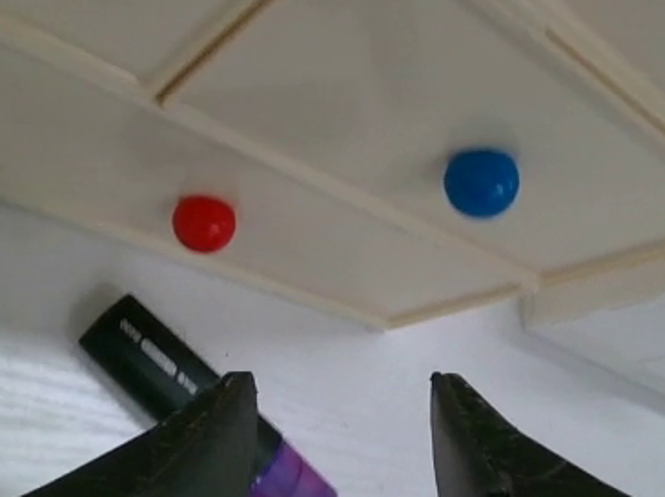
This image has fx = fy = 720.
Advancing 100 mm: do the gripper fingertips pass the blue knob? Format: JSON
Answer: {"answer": true}
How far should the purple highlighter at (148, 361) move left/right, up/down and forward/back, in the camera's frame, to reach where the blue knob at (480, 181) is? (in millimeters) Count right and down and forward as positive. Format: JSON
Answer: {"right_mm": 97, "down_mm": -48, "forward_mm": -47}
